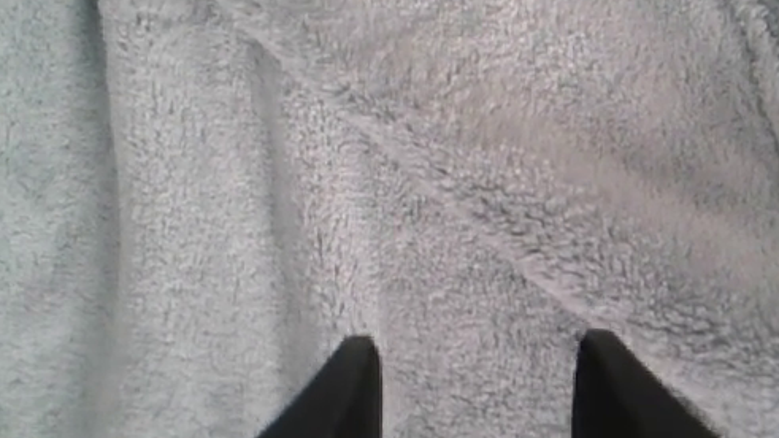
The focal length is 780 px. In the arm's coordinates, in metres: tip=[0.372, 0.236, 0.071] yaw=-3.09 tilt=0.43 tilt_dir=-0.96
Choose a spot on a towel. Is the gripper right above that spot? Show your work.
Towel: pixel (462, 99)
Spot straight below the gripper: (540, 315)
Gap right in the picture: about -0.021 m
Gap up in the picture: about 0.052 m
Picture right, in the arm's axes = (cos(yaw), sin(yaw)) = (cos(-3.09), sin(-3.09)) = (-0.999, -0.052)
Picture up, in the arm's axes = (-sin(yaw), cos(yaw)) = (0.052, -0.999)
Move = gap right * picture right + gap up * picture up = -0.021 * (-0.999, -0.052) + 0.052 * (0.052, -0.999) = (0.024, -0.051) m
Goal = tip + move = (0.372, 0.236) + (0.024, -0.051) = (0.396, 0.185) m
Length of the move = sqrt(0.024^2 + (-0.051)^2) = 0.056 m
Lined up (within 0.02 m)? 0.056 >= 0.02, so no
